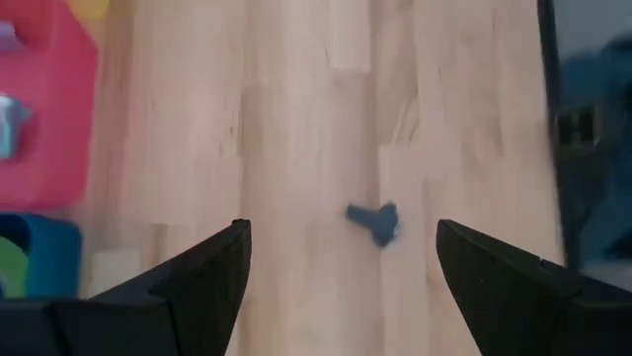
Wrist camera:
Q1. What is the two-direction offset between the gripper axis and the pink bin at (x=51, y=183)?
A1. 262 millimetres to the left and 48 millimetres down

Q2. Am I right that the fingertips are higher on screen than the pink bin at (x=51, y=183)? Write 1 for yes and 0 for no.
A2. 0

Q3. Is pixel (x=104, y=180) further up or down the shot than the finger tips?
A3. up

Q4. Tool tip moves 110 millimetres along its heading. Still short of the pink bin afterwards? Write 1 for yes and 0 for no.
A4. 1

